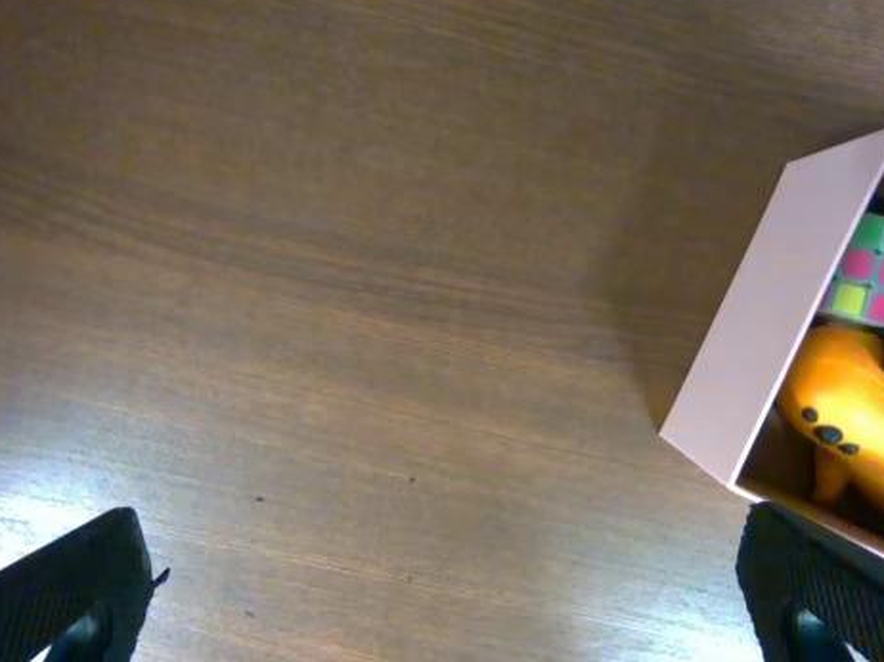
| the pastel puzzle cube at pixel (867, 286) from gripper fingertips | 326 mm |
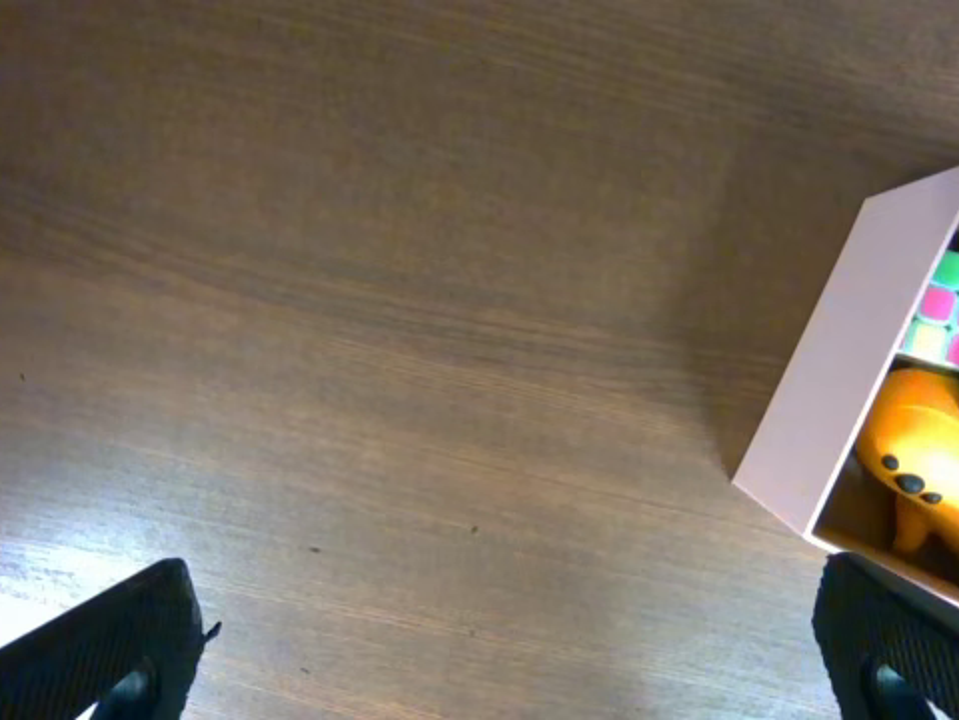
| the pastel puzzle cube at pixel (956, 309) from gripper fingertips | 330 mm |
